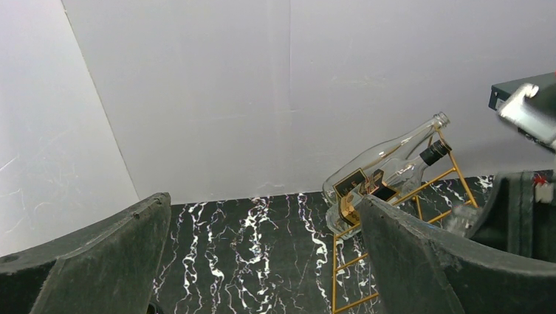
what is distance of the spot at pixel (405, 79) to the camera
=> It's 71.1 cm away.
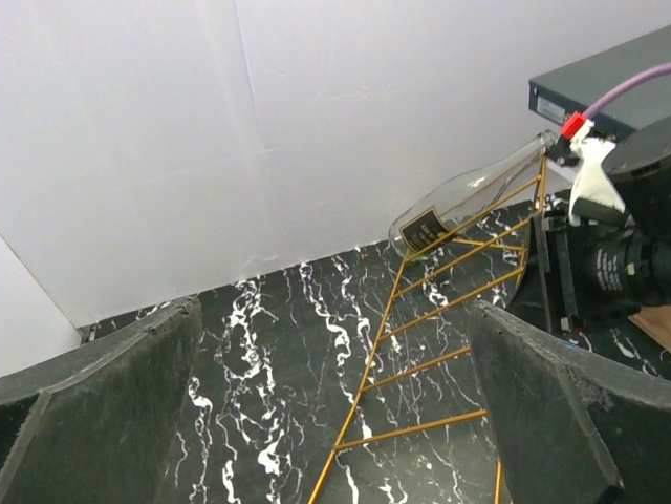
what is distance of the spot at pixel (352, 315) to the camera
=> It's 72.6 cm away.
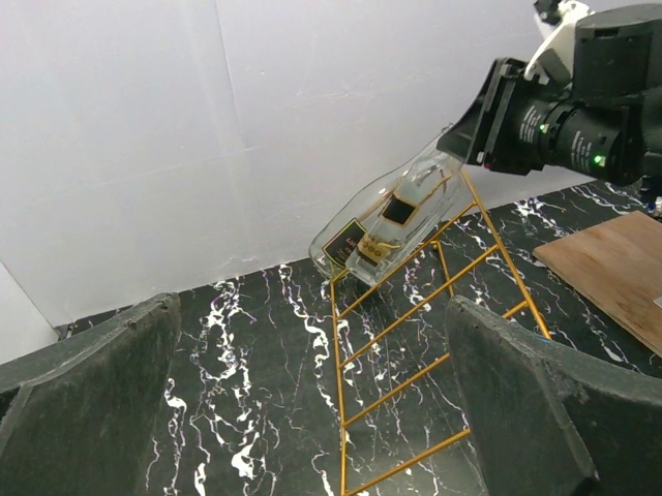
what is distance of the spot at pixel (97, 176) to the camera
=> It's 64.4 cm away.
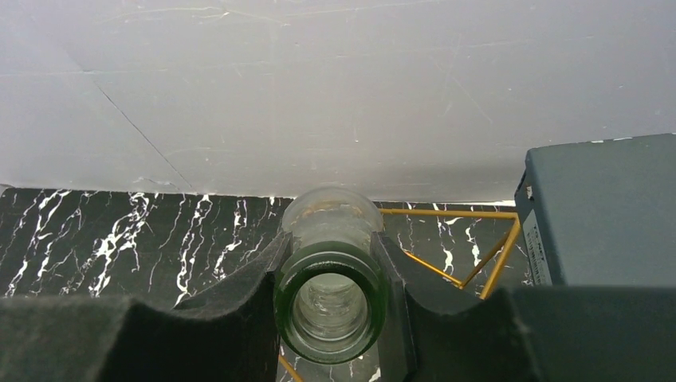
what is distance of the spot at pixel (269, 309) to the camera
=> It's 8.7 cm away.
